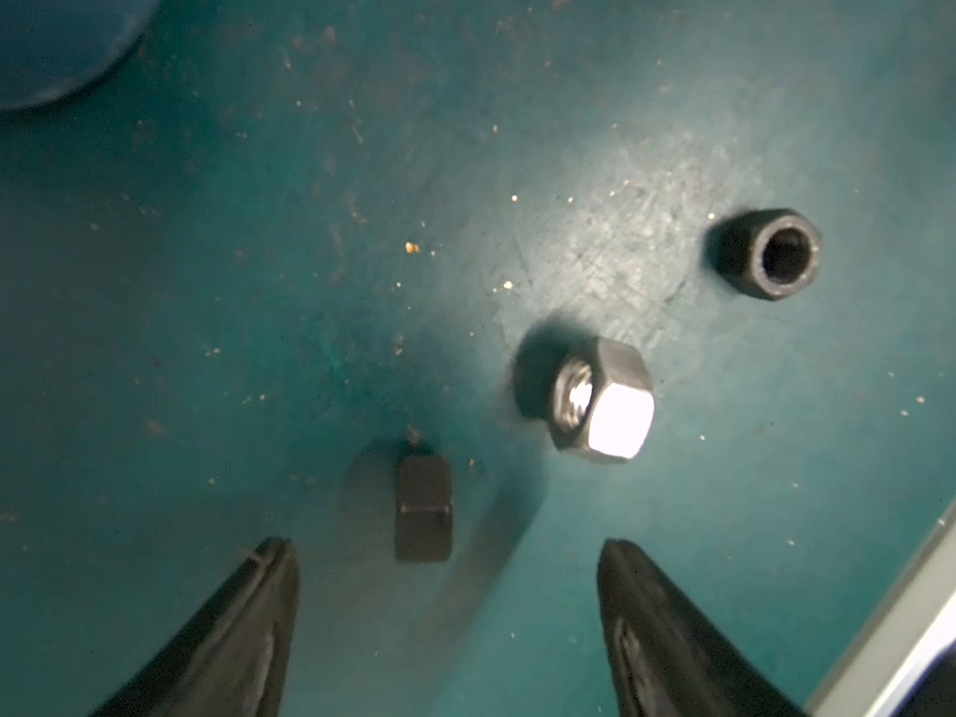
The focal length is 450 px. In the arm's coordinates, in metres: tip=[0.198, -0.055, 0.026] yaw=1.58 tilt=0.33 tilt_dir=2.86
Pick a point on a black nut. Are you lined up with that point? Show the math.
Black nut: pixel (424, 510)
Going straight down, the gripper lands at: (448, 560)
Error right in the picture ~ -0.006 m
Error up in the picture ~ 0.012 m
Picture right, in the arm's axes = (cos(yaw), sin(yaw)) = (cos(1.58), sin(1.58)) = (-0.009, 1.000)
Picture up, in the arm's axes = (-sin(yaw), cos(yaw)) = (-1.000, -0.009)
Move = error right * picture right + error up * picture up = -0.006 * (-0.009, 1.000) + 0.012 * (-1.000, -0.009) = (-0.012, -0.006) m
New position = tip + move = (0.198, -0.055) + (-0.012, -0.006) = (0.186, -0.061) m
Length of the move = sqrt((-0.012)**2 + (-0.006)**2) = 0.013 m
Lined up (within 0.02 m)? 0.013 < 0.02, so yes
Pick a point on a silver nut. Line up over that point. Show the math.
Silver nut: pixel (600, 400)
Going straight down, the gripper lands at: (448, 560)
Error right in the picture ~ 0.030 m
Error up in the picture ~ 0.035 m
Picture right, in the arm's axes = (cos(yaw), sin(yaw)) = (cos(1.58), sin(1.58)) = (-0.009, 1.000)
Picture up, in the arm's axes = (-sin(yaw), cos(yaw)) = (-1.000, -0.009)
Move = error right * picture right + error up * picture up = 0.030 * (-0.009, 1.000) + 0.035 * (-1.000, -0.009) = (-0.035, 0.030) m
New position = tip + move = (0.198, -0.055) + (-0.035, 0.030) = (0.163, -0.025) m
Length of the move = sqrt((-0.035)**2 + 0.030**2) = 0.046 m
Lined up before moving (within 0.02 m)? 0.046 >= 0.02, so no
